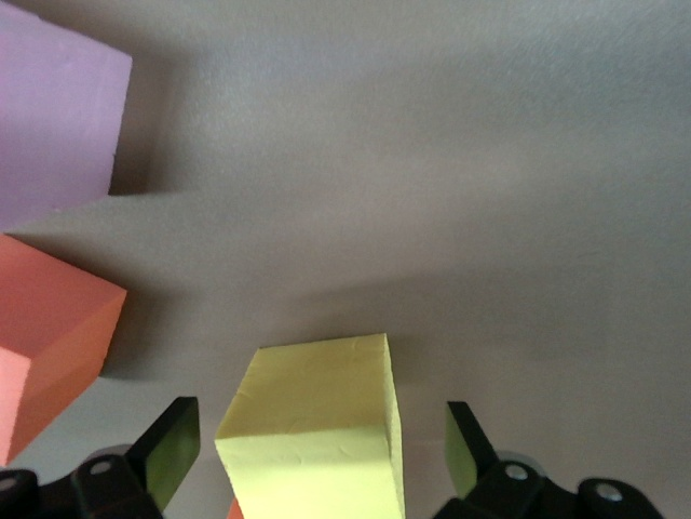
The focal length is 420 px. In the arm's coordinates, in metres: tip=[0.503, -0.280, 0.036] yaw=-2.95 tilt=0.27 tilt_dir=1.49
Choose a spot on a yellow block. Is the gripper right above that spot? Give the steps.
Yellow block: at (308, 437)
Going straight down, the gripper lands at: (322, 422)
Gap right in the picture ≈ -0.002 m
Gap up in the picture ≈ 0.009 m (measured parallel to the ground, though from here the point appears below the landing spot)
Picture right, in the arm's axes = (cos(yaw), sin(yaw)) = (cos(-2.95), sin(-2.95)) = (-0.982, -0.190)
Picture up, in the arm's axes = (-sin(yaw), cos(yaw)) = (0.190, -0.982)
Move = gap right × picture right + gap up × picture up = -0.002 × (-0.982, -0.190) + 0.009 × (0.190, -0.982) = (0.004, -0.008) m
Target = tip + move = (0.503, -0.280) + (0.004, -0.008) = (0.507, -0.288) m
Distance to move = √(0.004² + (-0.008)²) = 0.009 m
Lined up (within 0.02 m)? 0.009 < 0.02, so yes
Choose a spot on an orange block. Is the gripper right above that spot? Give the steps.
Orange block: at (58, 310)
Going straight down, the gripper lands at: (322, 422)
Gap right in the picture ≈ -0.110 m
Gap up in the picture ≈ 0.041 m
Picture right, in the arm's axes = (cos(yaw), sin(yaw)) = (cos(-2.95), sin(-2.95)) = (-0.982, -0.190)
Picture up, in the arm's axes = (-sin(yaw), cos(yaw)) = (0.190, -0.982)
Move = gap right × picture right + gap up × picture up = -0.110 × (-0.982, -0.190) + 0.041 × (0.190, -0.982) = (0.116, -0.019) m
Target = tip + move = (0.503, -0.280) + (0.116, -0.019) = (0.619, -0.299) m
Distance to move = √(0.116² + (-0.019)²) = 0.118 m
Lined up (within 0.02 m)? 0.118 ≥ 0.02, so no
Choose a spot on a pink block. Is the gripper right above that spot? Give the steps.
Pink block: at (63, 81)
Going straight down, the gripper lands at: (322, 422)
Gap right in the picture ≈ -0.079 m
Gap up in the picture ≈ 0.125 m
Picture right, in the arm's axes = (cos(yaw), sin(yaw)) = (cos(-2.95), sin(-2.95)) = (-0.982, -0.190)
Picture up, in the arm's axes = (-sin(yaw), cos(yaw)) = (0.190, -0.982)
Move = gap right × picture right + gap up × picture up = -0.079 × (-0.982, -0.190) + 0.125 × (0.190, -0.982) = (0.101, -0.108) m
Target = tip + move = (0.503, -0.280) + (0.101, -0.108) = (0.604, -0.388) m
Distance to move = √(0.101² + (-0.108)²) = 0.148 m
Lined up (within 0.02 m)? 0.148 ≥ 0.02, so no
